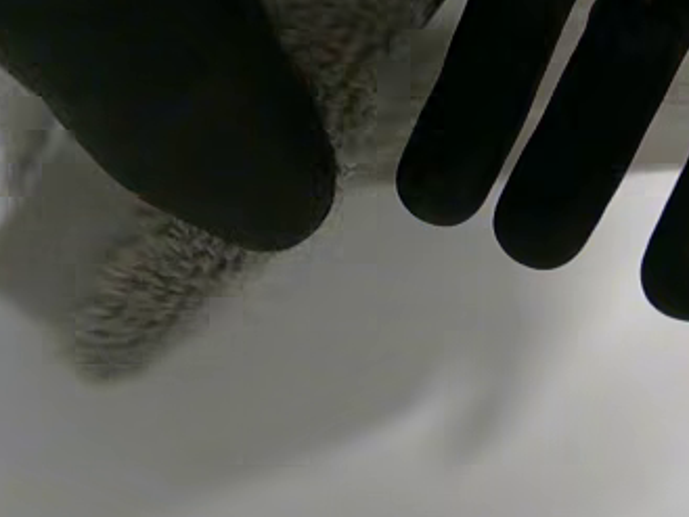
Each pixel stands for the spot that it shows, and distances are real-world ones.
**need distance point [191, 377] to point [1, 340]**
Approximately 1.4 in

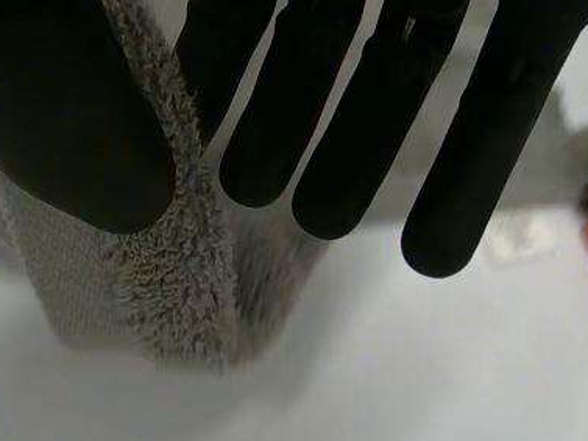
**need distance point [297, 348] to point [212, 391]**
Approximately 1.4 in

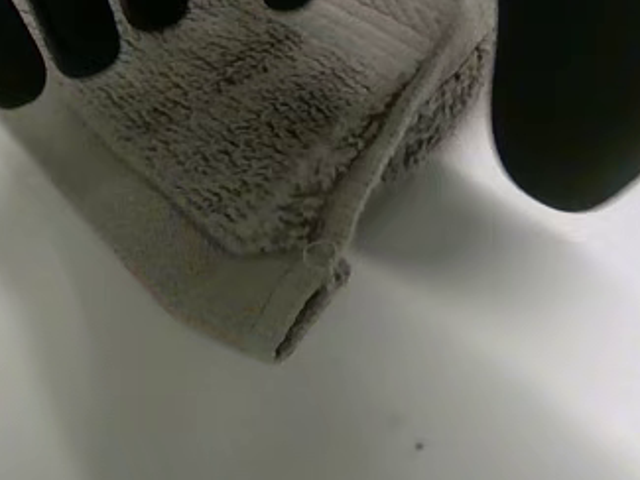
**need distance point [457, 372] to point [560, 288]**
Approximately 0.9 in

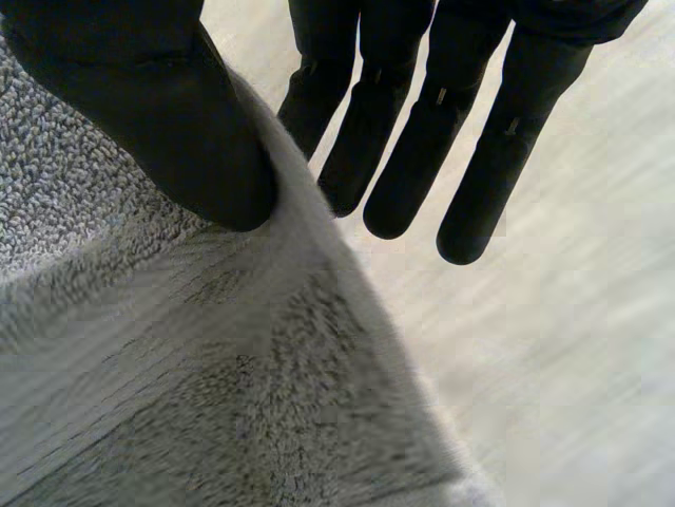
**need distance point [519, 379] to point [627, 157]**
Approximately 9.4 in

